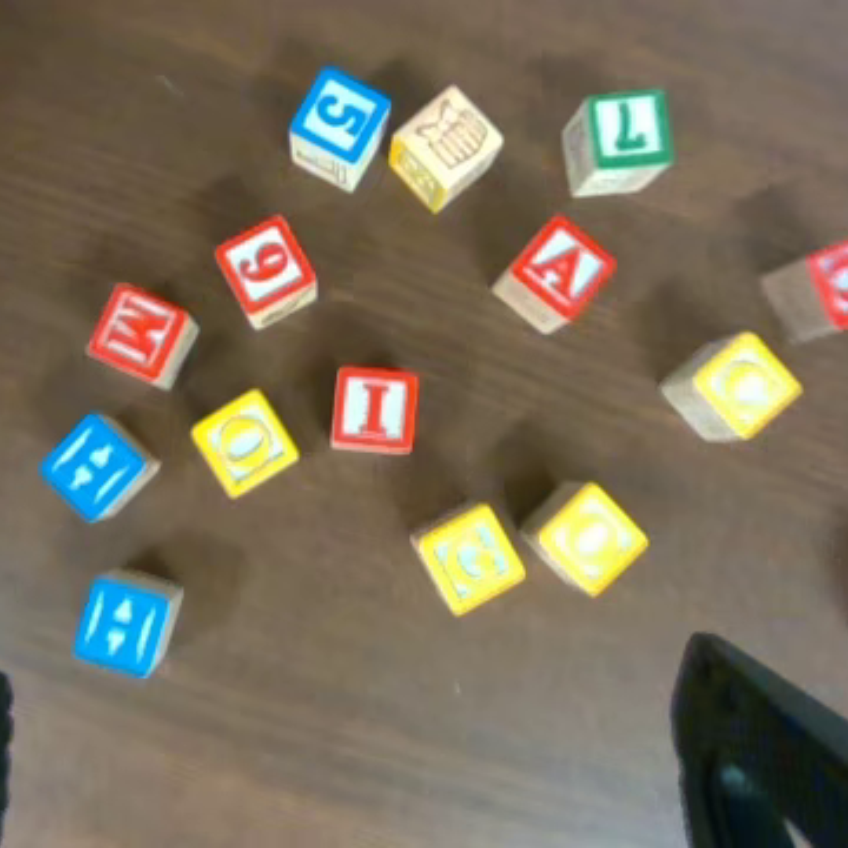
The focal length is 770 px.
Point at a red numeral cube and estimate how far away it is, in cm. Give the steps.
Pixel: (272, 279)
Opposite edges: (245, 231), (289, 312)
Span in pixels = √((289 - 245)² + (312 - 231)²) = 92 px
Real span ≈ 3.5 cm
Distance = focal length · real span / span in pixels = 770 · 3.5 / 92 = 29.3 cm
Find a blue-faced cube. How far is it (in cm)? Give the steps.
Pixel: (97, 467)
Opposite edges: (66, 499), (129, 436)
Span in pixels = √((129 - 66)² + (499 - 436)²) = 89 px
Real span ≈ 3.3 cm
Distance = focal length · real span / span in pixels = 770 · 3.3 / 89 = 28.6 cm
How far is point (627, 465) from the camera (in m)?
0.31
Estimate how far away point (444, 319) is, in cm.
31.8
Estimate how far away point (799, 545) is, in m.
0.31
